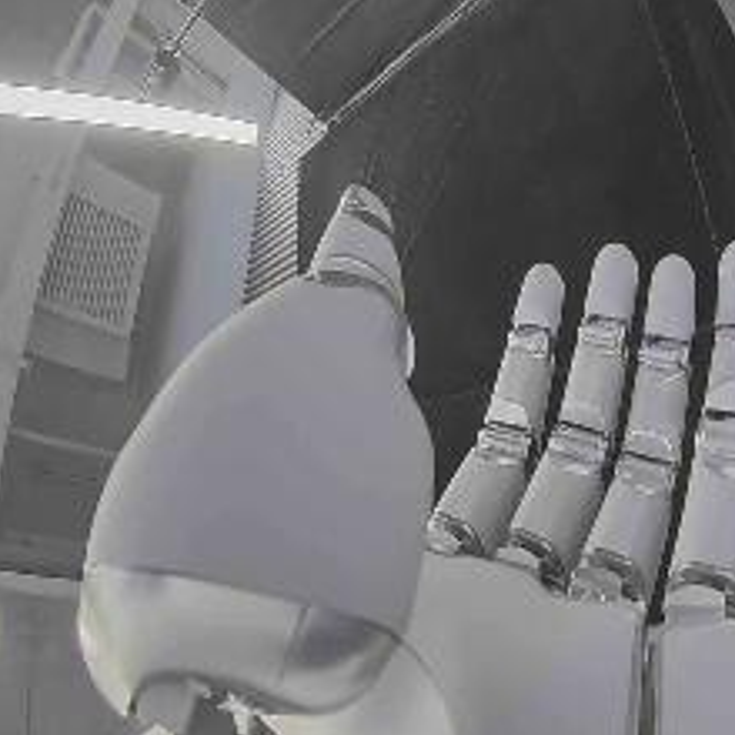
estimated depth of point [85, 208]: 1.7 meters
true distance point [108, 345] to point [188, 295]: 0.4 meters
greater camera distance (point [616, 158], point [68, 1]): point [68, 1]
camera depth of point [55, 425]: 1.6 meters
